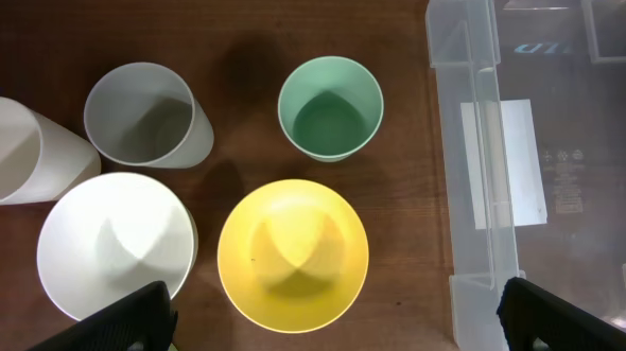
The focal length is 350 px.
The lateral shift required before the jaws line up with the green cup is 0.008 m left.
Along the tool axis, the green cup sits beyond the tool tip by 0.255 m.
